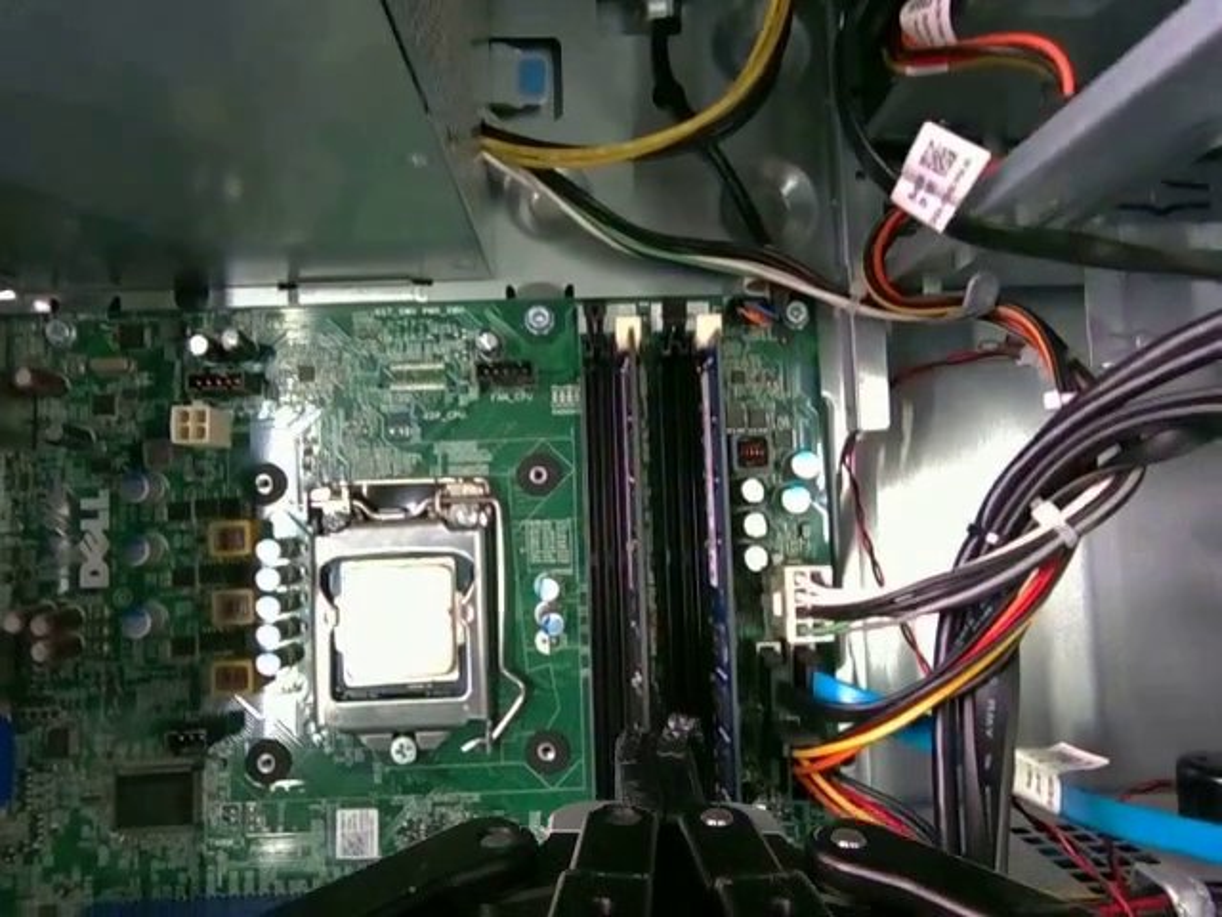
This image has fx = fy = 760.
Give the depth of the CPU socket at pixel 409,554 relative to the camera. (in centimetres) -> Looks like 20.2 centimetres.
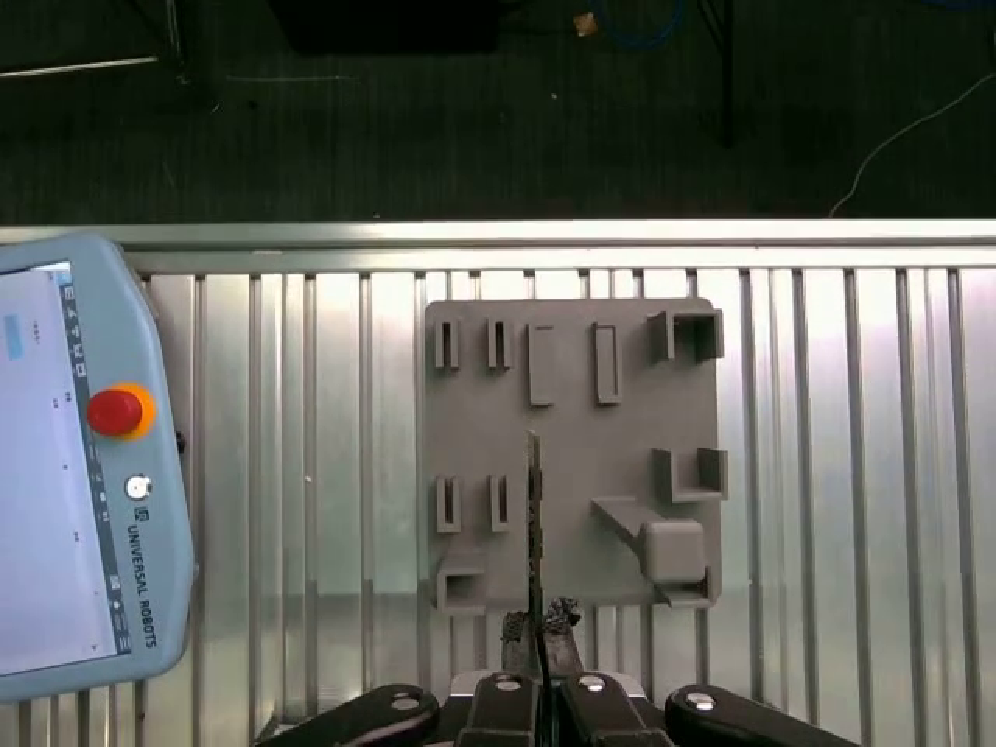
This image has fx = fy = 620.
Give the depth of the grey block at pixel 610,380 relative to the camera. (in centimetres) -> Looks like 43.1 centimetres.
